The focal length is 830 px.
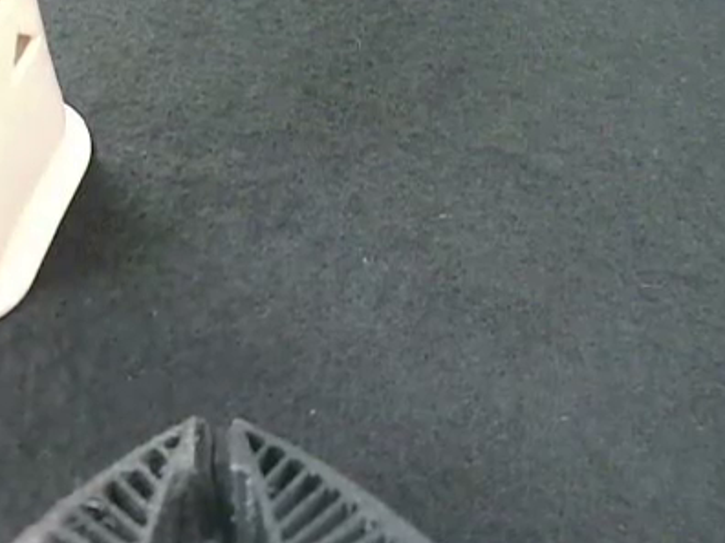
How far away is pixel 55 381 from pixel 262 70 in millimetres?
100

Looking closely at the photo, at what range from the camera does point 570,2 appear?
0.807ft

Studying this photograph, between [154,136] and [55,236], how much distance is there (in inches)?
1.46

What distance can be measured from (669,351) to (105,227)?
0.13 m

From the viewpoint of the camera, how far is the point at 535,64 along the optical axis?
233 millimetres

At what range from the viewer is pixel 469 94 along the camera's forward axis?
0.740 ft

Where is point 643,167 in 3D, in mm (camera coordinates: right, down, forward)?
(69, -26, 219)

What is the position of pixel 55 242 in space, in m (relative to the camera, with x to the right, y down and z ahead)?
(-0.072, -0.007, 0.189)

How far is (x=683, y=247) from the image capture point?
0.21 m

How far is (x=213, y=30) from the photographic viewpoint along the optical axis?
22.7 centimetres

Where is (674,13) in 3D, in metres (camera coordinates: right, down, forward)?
(0.086, -0.072, 0.248)

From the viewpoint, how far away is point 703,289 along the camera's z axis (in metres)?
0.20

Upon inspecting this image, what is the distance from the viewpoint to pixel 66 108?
0.20 metres

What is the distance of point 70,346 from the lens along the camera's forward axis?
0.18 m

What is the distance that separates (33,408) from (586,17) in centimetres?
18.0

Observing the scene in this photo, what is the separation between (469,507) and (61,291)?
3.97 inches

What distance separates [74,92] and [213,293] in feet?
0.23

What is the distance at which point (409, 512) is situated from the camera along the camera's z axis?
0.552 feet
